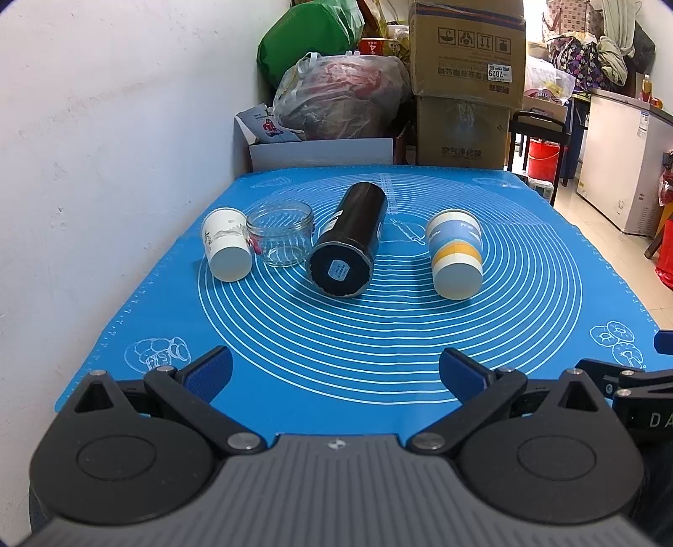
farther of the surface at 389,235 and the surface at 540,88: surface at 540,88
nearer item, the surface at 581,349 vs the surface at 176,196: surface at 581,349
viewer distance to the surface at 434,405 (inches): 8.8
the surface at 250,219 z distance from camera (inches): 15.5
